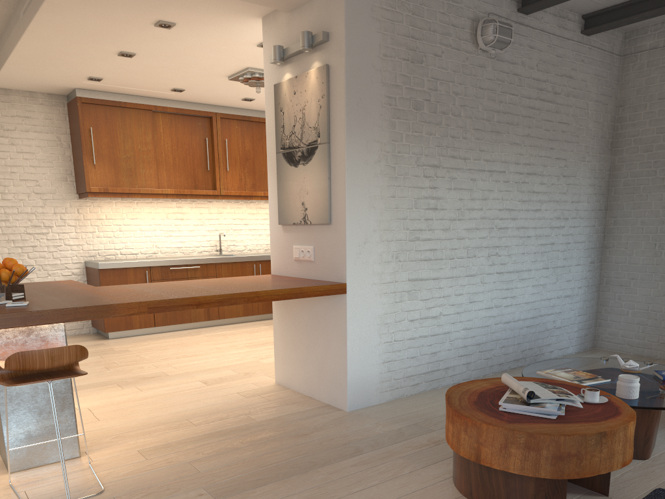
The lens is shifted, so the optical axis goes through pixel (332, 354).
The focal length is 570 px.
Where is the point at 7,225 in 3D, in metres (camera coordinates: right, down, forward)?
(-3.70, -1.47, 6.44)

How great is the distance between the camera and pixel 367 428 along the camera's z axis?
3716 millimetres

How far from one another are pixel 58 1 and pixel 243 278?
2227 millimetres

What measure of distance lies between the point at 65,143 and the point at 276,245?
3811 mm

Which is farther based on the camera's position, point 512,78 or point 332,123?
point 512,78

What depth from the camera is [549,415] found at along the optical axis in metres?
2.53

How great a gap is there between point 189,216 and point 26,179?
78.0 inches

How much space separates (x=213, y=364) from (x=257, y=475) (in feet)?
8.61

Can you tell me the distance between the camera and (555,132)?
495 centimetres

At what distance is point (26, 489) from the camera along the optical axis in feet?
9.54

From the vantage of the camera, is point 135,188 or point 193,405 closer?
point 193,405

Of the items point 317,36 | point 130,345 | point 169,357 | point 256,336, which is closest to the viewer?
point 317,36

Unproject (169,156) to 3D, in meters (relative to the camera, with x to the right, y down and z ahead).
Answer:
(-2.02, -2.46, 7.02)

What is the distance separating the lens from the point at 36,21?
4213 mm

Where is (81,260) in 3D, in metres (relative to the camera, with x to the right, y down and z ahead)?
(-3.09, -1.17, 6.97)

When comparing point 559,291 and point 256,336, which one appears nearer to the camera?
point 559,291

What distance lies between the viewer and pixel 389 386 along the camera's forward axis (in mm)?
4264

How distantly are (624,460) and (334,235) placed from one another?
228 centimetres

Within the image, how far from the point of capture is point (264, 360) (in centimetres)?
562

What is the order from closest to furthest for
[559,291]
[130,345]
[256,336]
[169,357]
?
1. [559,291]
2. [169,357]
3. [130,345]
4. [256,336]

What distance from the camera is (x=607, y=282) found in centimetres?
578

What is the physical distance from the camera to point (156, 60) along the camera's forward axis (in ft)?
17.2

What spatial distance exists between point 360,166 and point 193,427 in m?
2.06
